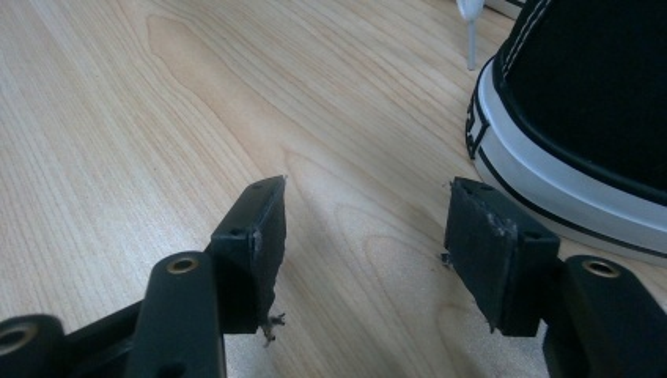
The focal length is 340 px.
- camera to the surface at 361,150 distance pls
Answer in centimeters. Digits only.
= 12.8
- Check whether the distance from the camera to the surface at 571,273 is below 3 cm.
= No.
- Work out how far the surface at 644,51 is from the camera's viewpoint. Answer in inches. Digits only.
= 2.5
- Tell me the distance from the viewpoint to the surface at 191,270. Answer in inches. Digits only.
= 2.5
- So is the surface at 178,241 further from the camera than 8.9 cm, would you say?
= Yes.
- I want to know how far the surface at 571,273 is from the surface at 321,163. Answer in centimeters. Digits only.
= 8.5
